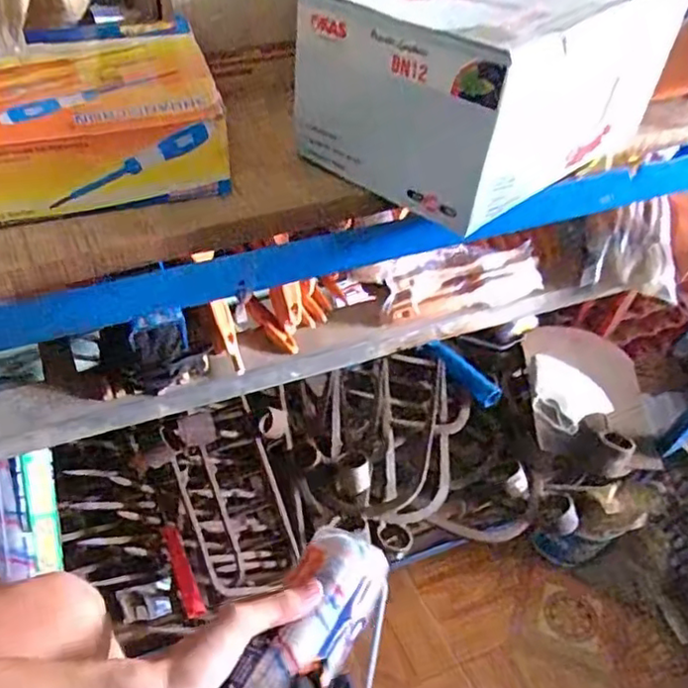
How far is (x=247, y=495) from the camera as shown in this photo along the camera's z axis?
0.839 metres

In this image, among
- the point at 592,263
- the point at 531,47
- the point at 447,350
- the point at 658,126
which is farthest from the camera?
the point at 447,350

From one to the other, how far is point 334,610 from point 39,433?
1.058 feet

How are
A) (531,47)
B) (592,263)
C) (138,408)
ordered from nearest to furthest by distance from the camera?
(531,47) → (138,408) → (592,263)

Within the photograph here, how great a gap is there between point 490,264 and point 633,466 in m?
0.428

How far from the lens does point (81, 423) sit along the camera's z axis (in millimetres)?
569

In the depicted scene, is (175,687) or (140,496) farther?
(140,496)

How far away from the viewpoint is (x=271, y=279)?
39.3 cm

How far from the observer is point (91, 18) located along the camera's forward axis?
45.0 centimetres

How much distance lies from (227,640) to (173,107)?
318mm

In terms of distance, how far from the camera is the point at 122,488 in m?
0.796

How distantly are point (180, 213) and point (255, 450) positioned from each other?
54.7cm

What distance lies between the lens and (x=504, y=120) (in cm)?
35.3

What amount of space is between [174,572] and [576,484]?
58.9 centimetres

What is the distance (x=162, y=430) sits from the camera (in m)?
0.796

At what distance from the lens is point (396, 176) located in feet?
1.344

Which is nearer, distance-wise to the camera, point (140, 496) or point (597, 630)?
point (140, 496)

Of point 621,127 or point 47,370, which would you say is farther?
point 47,370

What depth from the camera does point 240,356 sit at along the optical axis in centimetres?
62.6

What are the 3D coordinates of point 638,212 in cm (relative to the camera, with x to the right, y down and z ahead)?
(31.3, -13.7, 75.1)

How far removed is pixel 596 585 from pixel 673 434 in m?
0.284

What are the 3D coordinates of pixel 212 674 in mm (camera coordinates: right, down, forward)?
(-79, 200, 359)

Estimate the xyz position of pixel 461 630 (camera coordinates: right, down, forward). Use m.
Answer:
(0.177, 0.438, 0.957)
